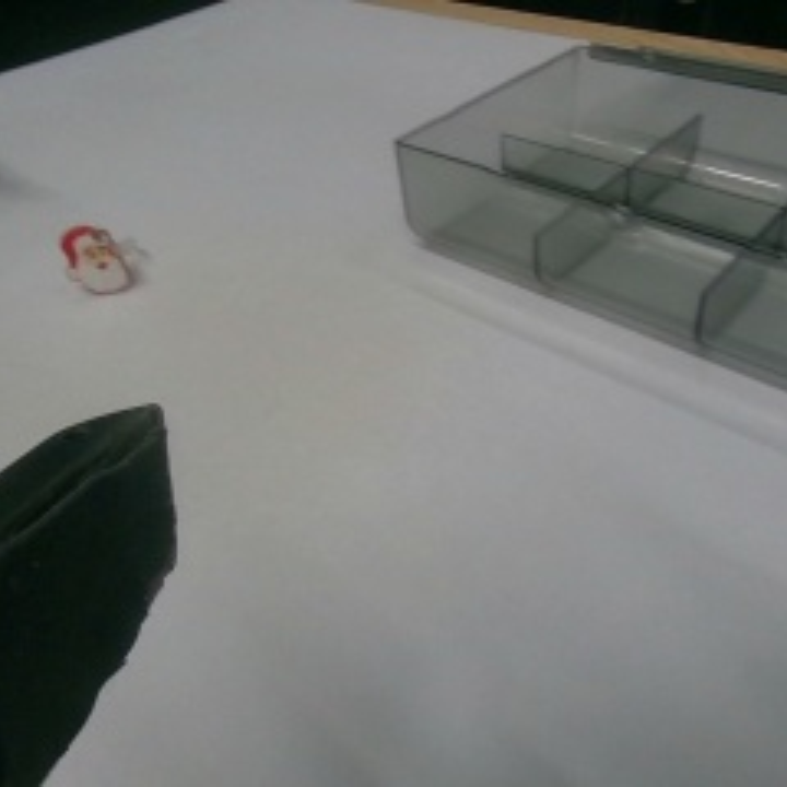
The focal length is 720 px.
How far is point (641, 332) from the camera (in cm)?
23.6
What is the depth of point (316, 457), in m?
0.207
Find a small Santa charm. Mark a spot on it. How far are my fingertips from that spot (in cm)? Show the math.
Where the fingertips would meet: pixel (501, 434), depth ≈ 11.2 cm
Small Santa charm: pixel (96, 270), depth ≈ 27.1 cm
Forward = object depth - fingertip depth = 27.1 - 11.2 = 15.9 cm
Right of the fingertips ≈ -14.1 cm
Down from the fingertips ≈ -5.3 cm
Distance = √(forward² + right² + down²) = √(15.9² + (-14.1)² + (-5.3)²) = 21.9 cm
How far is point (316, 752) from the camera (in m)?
0.145
